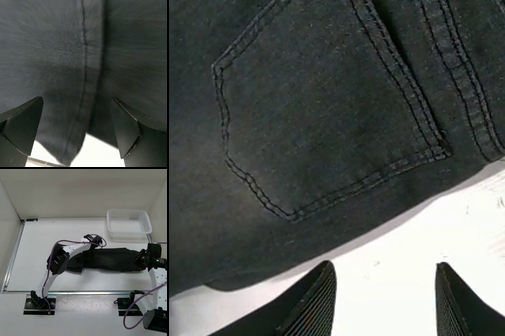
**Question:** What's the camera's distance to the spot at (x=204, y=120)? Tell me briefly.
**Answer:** The spot at (x=204, y=120) is at a depth of 32.0 cm.

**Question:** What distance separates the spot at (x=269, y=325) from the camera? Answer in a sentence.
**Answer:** From the lens, the spot at (x=269, y=325) is about 9.1 cm away.

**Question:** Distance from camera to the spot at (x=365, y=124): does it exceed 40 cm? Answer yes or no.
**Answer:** no

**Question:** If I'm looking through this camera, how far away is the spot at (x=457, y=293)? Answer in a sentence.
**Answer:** The spot at (x=457, y=293) appears at a camera distance of 10.8 cm.

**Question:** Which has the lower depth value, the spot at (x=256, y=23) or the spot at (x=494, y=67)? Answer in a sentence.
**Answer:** In this photo, of the spot at (x=256, y=23) and the spot at (x=494, y=67), the one closer to the camera is the spot at (x=494, y=67).

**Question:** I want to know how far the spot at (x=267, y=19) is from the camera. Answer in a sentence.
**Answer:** Along the camera's viewing axis, the spot at (x=267, y=19) is 27.3 cm out.

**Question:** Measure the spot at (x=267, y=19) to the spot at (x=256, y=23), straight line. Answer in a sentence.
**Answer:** distance from the spot at (x=267, y=19) to the spot at (x=256, y=23) is roughly 0.8 cm

